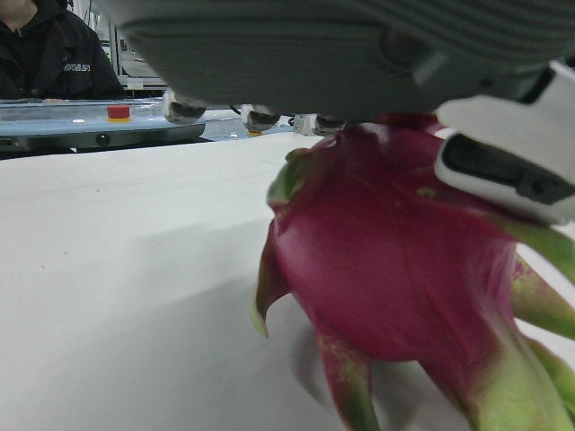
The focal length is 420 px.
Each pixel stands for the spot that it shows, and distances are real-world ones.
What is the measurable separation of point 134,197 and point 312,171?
0.875 feet

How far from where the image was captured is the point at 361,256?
0.12 metres

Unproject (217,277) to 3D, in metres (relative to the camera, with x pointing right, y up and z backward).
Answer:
(-0.043, -0.038, -0.250)

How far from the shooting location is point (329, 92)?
92 millimetres

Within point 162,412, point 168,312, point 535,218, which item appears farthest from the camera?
point 168,312

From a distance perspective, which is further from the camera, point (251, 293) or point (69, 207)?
point (69, 207)

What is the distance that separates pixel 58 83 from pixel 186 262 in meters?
1.07

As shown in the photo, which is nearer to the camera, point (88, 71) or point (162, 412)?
point (162, 412)

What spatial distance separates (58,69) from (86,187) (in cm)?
91.4

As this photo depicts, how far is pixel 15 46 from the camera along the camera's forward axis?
1027 millimetres

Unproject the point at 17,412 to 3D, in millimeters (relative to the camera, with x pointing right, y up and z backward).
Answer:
(-101, -74, -153)

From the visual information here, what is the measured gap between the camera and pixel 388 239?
117mm

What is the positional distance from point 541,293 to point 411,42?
0.430ft

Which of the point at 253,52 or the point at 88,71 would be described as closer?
the point at 253,52

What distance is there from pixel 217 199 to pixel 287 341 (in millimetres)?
193

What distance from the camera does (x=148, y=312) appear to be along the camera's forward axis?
0.21 meters

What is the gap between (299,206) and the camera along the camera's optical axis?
132 mm

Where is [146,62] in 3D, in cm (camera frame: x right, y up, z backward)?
(-3.0, 3.2, -8.7)

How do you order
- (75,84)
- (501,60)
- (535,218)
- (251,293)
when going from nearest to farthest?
(501,60)
(535,218)
(251,293)
(75,84)

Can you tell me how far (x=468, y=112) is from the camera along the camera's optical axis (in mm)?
82

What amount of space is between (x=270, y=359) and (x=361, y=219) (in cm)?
9.8

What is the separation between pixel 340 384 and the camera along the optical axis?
0.13 metres

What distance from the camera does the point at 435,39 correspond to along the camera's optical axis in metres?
0.07
